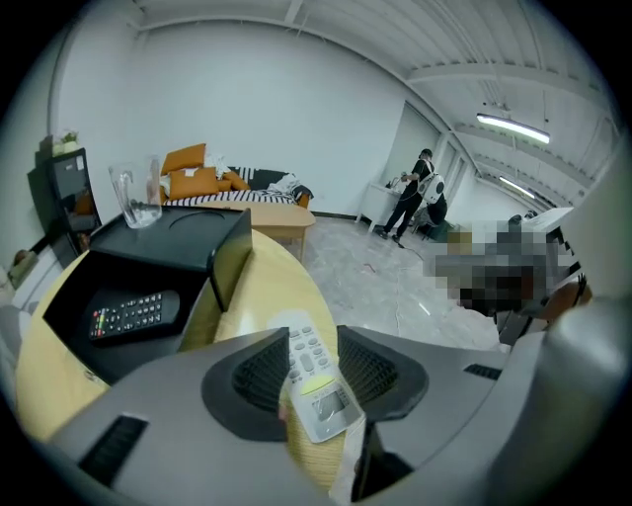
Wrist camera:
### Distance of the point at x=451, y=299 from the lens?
1523 millimeters

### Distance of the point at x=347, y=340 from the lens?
91 millimeters

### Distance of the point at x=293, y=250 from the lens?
1583 millimeters

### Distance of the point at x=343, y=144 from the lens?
1969 millimeters

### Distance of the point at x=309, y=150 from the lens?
1891 millimeters

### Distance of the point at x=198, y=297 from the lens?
108 millimeters

